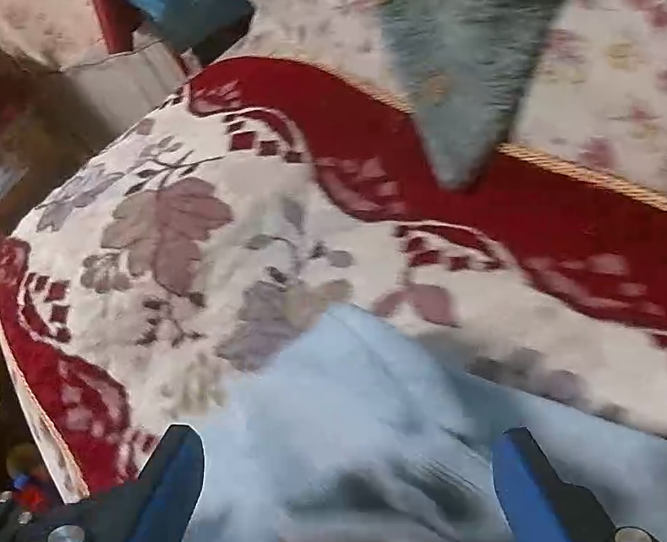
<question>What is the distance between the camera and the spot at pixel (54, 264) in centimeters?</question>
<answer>Seen from the camera, the spot at pixel (54, 264) lies at a depth of 54.5 cm.</answer>
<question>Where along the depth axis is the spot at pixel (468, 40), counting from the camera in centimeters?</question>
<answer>In this image, the depth of the spot at pixel (468, 40) is roughly 39.1 cm.</answer>
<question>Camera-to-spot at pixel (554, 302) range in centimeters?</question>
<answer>The spot at pixel (554, 302) is at a depth of 33.7 cm.</answer>
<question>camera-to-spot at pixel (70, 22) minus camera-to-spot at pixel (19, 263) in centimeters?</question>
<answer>The camera's distance to the spot at pixel (70, 22) is greater than its distance to the spot at pixel (19, 263) by 60.7 cm.</answer>
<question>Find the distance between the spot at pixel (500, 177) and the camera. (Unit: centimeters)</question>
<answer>The distance between the lens and the spot at pixel (500, 177) is 43.4 cm.</answer>
